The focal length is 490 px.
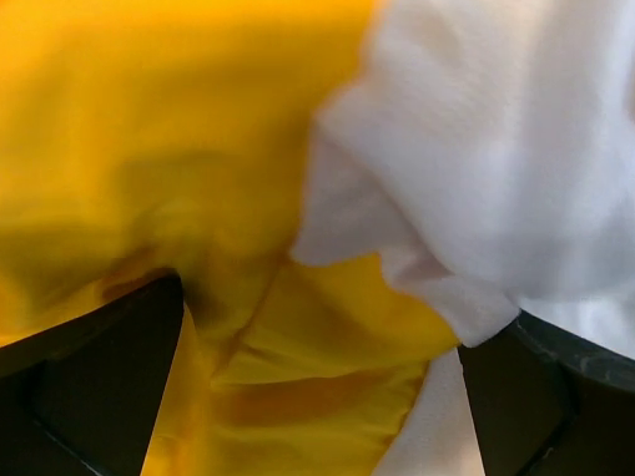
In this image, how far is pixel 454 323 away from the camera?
12.0 centimetres

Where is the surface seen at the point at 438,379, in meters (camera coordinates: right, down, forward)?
(0.036, 0.042, 0.145)

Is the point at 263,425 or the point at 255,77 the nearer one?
the point at 255,77

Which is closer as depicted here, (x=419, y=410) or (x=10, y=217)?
(x=10, y=217)

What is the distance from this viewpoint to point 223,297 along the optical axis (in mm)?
131

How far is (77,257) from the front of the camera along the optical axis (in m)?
0.120

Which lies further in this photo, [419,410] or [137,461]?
[419,410]

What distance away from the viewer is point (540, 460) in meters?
0.084

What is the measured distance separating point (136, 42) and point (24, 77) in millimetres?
26

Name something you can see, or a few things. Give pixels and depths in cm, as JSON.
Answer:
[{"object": "jacket", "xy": [542, 116], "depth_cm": 10.4}]

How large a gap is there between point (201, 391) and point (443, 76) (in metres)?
0.106

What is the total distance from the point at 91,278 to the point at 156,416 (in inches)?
1.81

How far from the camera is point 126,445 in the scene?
4.47 inches

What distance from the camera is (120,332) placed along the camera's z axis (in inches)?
4.33

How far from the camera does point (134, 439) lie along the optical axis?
0.117 meters

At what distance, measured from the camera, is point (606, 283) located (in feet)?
0.378

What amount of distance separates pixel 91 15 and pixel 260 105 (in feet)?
0.134

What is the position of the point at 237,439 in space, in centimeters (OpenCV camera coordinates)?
(-2.2, 5.7, 13.9)
